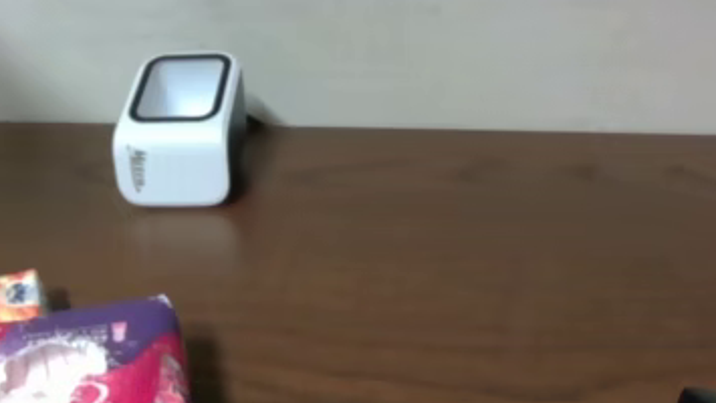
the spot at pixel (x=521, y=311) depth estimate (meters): 0.379
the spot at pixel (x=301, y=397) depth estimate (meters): 0.324
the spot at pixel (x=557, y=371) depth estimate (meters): 0.337
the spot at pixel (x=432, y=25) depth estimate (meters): 0.560
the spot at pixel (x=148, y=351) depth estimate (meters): 0.274
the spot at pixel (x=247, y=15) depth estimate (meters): 0.577
